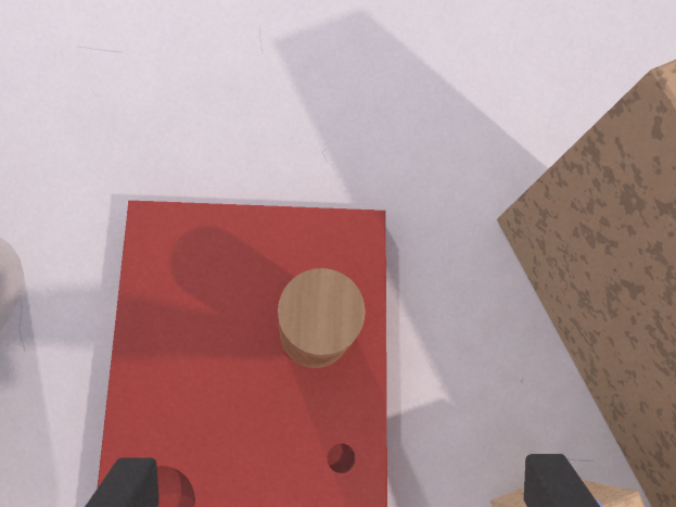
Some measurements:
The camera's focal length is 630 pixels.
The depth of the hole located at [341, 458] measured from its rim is 0.5 cm.
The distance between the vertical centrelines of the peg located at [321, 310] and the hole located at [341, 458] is 3.8 cm.
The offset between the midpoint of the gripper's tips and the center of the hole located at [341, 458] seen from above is 0.5 cm.
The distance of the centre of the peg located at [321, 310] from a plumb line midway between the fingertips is 3.7 cm.
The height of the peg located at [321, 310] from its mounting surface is 4.0 cm.
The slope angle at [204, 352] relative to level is 0 degrees.
